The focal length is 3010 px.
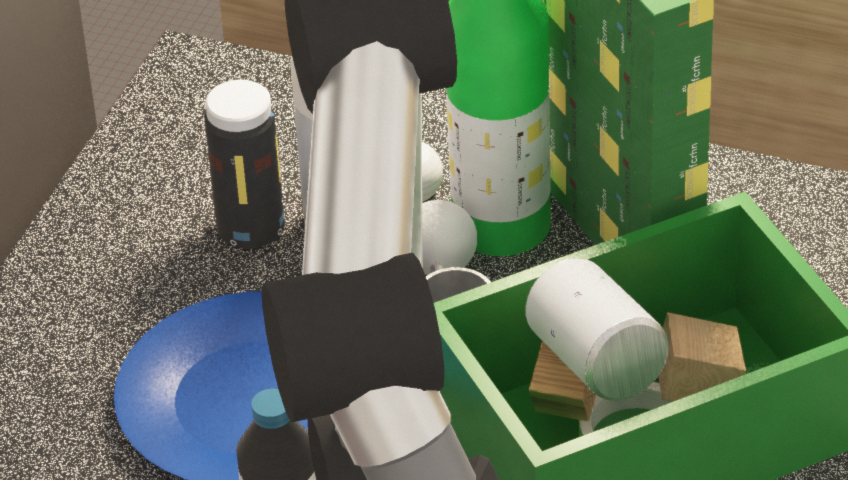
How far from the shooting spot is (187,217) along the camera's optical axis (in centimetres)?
269.8

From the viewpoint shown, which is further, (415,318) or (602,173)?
(602,173)

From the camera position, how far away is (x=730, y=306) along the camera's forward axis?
2.58 meters

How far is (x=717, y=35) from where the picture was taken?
112.00 inches

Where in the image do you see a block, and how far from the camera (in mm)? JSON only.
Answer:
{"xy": [559, 388], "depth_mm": 2420}

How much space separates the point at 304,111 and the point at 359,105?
29.15 inches

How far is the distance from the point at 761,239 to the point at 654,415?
23.3cm

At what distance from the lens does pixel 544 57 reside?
2528 millimetres

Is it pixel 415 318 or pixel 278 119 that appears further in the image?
pixel 278 119

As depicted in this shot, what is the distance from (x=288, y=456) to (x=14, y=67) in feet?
2.25

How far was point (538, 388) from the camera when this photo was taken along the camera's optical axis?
7.948 feet

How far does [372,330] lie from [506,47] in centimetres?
78.5

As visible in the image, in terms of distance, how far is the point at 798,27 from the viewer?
2804 mm

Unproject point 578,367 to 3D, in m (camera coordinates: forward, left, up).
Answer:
(2.349, -0.121, -0.100)

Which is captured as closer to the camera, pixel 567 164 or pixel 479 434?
pixel 479 434

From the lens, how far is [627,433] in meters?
2.31

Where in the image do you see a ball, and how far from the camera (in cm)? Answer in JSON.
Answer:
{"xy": [447, 235], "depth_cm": 258.2}

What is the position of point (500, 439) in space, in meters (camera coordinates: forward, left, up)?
(2.345, -0.060, -0.155)

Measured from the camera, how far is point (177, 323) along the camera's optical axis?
2.57 m
